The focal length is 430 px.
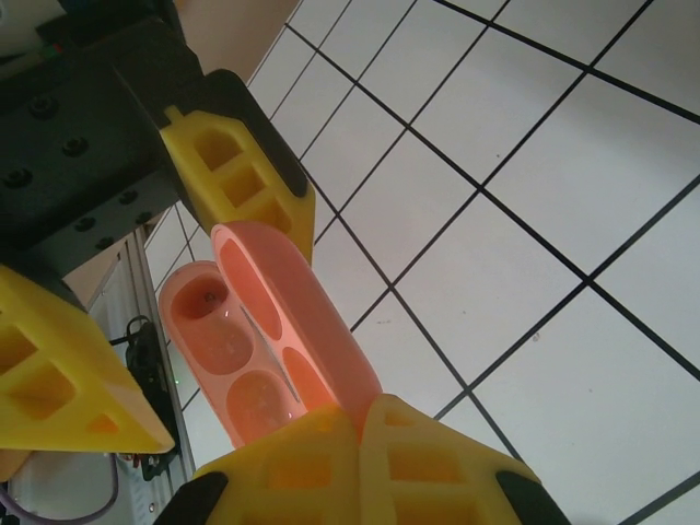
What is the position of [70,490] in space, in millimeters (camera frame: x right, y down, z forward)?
(-399, 320, 612)

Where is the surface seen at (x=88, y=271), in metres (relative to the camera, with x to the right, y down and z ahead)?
(-0.459, 0.008, 0.751)

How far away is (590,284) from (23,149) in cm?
26.4

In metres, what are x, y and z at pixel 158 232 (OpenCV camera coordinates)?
(-0.298, -0.054, 0.670)

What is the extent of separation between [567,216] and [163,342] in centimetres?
50.5

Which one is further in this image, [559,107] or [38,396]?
[559,107]

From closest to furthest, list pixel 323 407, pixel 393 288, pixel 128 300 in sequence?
pixel 323 407
pixel 393 288
pixel 128 300

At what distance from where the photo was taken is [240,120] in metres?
0.113

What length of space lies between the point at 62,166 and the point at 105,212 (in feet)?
0.056

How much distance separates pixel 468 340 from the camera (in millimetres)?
288

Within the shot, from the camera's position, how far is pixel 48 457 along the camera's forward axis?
2.191 ft

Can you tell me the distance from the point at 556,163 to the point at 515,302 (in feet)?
0.309

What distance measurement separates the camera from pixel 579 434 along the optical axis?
0.233 m

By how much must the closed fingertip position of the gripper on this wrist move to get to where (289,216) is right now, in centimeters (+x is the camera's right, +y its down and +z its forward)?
(-1.8, -4.8, 2.2)

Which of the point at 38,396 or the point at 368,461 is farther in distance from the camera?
the point at 38,396

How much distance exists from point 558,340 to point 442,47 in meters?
0.264

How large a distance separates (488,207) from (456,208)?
25mm

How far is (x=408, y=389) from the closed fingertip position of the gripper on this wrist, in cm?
22.7

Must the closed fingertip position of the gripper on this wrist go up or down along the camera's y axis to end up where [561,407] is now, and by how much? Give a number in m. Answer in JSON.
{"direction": "down", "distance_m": 0.045}

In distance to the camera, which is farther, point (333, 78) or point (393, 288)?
point (333, 78)

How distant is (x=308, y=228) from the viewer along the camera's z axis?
11.7 centimetres

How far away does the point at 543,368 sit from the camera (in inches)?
9.99

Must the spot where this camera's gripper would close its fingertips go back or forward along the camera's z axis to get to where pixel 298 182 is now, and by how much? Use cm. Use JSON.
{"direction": "forward", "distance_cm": 2.4}

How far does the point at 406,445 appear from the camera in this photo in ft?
0.233

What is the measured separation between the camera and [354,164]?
0.406 meters

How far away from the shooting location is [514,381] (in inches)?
10.33

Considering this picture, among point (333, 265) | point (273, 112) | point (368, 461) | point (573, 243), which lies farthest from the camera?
point (273, 112)
